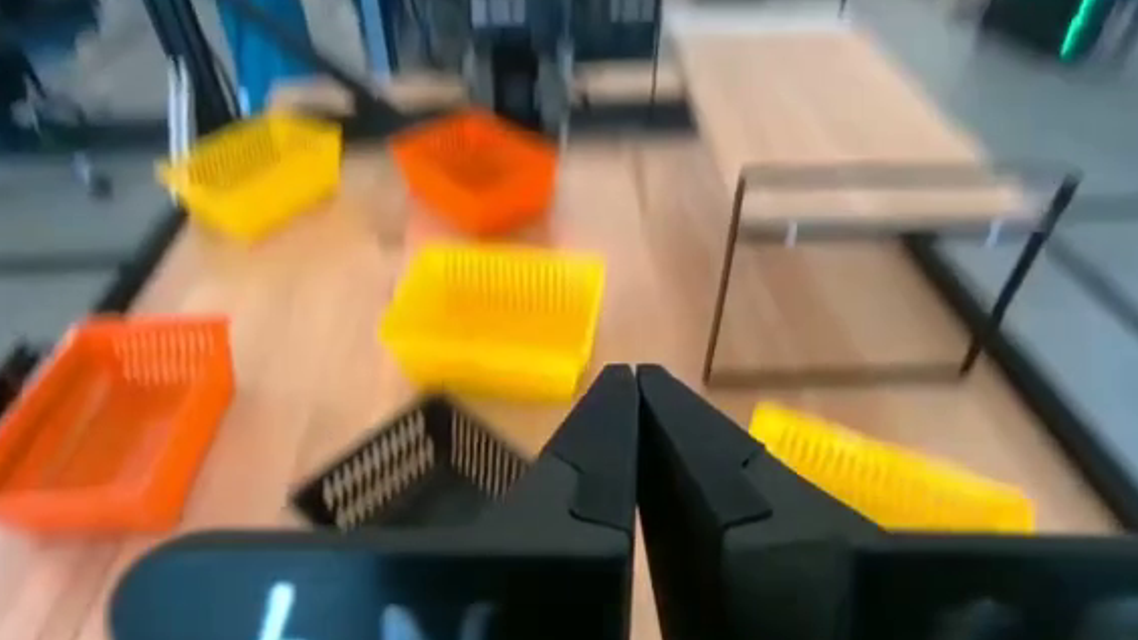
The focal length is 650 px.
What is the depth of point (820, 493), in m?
0.06
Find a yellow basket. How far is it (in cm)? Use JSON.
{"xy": [497, 305], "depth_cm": 55.6}
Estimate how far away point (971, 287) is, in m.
0.56
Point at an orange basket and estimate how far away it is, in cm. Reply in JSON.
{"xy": [83, 463], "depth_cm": 44.4}
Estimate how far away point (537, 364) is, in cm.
45.6
